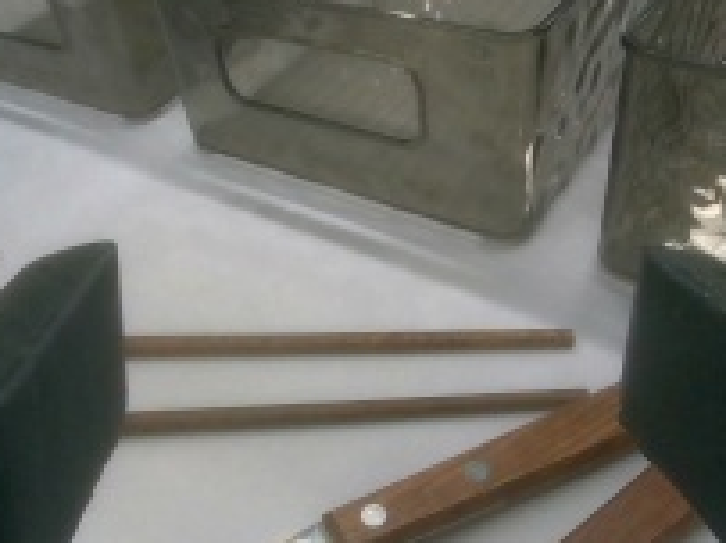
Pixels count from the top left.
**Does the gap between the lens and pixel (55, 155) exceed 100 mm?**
yes

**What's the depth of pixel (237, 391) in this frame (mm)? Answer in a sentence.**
From where the picture was taken, pixel (237, 391) is about 228 mm away.

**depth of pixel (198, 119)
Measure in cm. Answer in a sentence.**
Seen from the camera, pixel (198, 119) lies at a depth of 30.9 cm.

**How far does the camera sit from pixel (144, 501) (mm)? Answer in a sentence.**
The depth of pixel (144, 501) is 204 mm.

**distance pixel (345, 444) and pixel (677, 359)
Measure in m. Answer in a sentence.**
Taking depth into account, pixel (345, 444) and pixel (677, 359) are 0.132 m apart.

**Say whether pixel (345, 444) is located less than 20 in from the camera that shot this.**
yes

